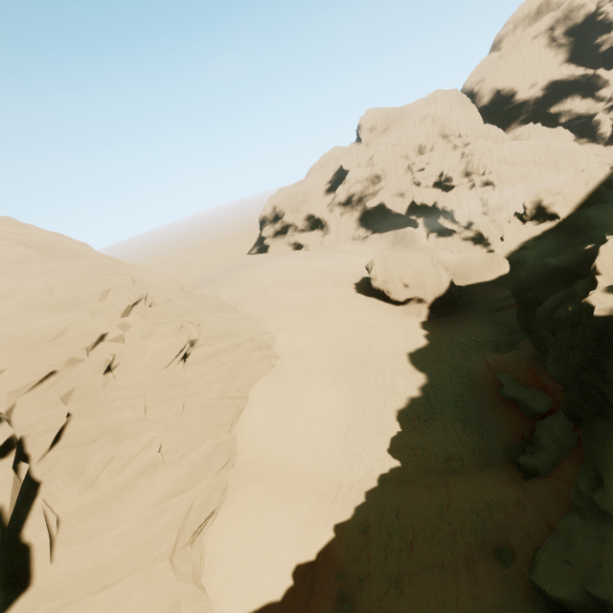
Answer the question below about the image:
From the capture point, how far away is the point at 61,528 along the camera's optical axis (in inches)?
331

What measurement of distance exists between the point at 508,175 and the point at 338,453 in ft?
155

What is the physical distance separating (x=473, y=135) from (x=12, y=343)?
3162 inches

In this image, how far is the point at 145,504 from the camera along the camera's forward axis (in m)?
10.2

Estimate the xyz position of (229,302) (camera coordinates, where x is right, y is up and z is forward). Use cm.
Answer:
(-969, 54, 3853)

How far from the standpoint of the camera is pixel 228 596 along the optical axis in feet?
34.0

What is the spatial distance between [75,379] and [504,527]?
18.0m

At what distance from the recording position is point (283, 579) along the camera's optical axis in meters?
11.3

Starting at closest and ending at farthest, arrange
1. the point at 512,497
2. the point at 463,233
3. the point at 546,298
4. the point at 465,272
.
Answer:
1. the point at 512,497
2. the point at 546,298
3. the point at 465,272
4. the point at 463,233

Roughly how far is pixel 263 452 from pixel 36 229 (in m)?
24.2

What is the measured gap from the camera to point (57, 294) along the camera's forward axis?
13836 millimetres

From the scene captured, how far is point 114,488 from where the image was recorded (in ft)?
33.6

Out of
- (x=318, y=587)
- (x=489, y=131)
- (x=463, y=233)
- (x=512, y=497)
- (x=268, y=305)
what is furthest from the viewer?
(x=489, y=131)

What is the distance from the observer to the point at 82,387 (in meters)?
12.0

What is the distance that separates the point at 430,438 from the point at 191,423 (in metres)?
13.9

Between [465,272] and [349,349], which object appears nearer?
[349,349]

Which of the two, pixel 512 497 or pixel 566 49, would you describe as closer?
pixel 512 497

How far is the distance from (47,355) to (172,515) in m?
7.08

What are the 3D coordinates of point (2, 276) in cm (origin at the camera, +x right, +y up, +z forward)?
(-1443, 143, 1454)

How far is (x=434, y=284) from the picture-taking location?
32438 millimetres

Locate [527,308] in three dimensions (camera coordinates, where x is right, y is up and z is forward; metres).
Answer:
(13.75, -0.15, 19.09)

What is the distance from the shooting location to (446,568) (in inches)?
453

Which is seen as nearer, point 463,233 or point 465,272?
point 465,272
